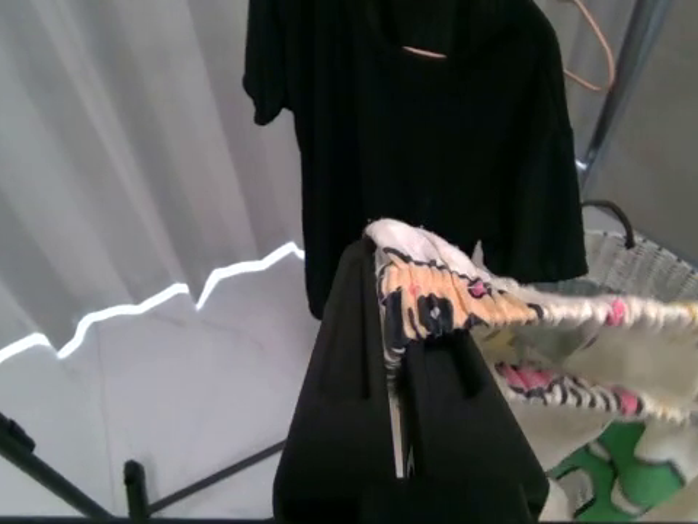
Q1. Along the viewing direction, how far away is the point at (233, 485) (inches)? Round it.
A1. 42 in

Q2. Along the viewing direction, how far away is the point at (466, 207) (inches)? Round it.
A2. 22 in

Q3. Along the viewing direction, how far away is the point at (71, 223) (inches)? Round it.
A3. 49 in

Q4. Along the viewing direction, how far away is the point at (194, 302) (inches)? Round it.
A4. 58 in

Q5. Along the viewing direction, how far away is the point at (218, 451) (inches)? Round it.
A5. 44 in

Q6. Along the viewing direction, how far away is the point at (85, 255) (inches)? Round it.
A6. 52 in

